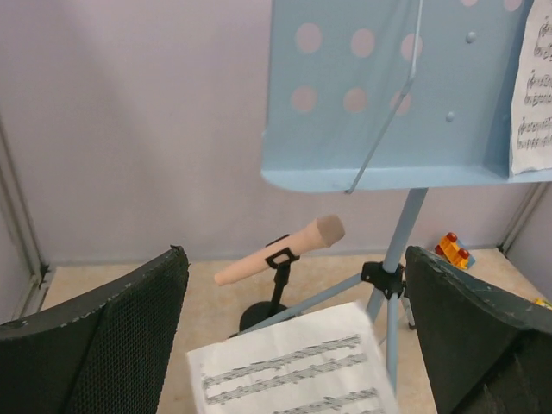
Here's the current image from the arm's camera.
<question>the surface at 150,239 or the surface at 481,222 nearer to camera
Reply in plain English.</question>
<answer>The surface at 150,239 is in front.</answer>
<question>in the picture how much farther away the surface at 202,327 is than the surface at 244,361
Reply in plain English.</question>
<answer>0.331 metres behind.</answer>
<question>More than 0.36 metres between the camera and the surface at 169,382? Yes or no?</question>
<answer>yes</answer>
<question>Check which of the surface at 153,143 and the surface at 547,185 is farther from the camera. Reply in plain English.</question>
<answer>The surface at 547,185.</answer>
<question>What is the direct line distance between the surface at 244,361 and the surface at 150,239? Reply in plain English.</question>
<answer>Approximately 0.514 metres.</answer>
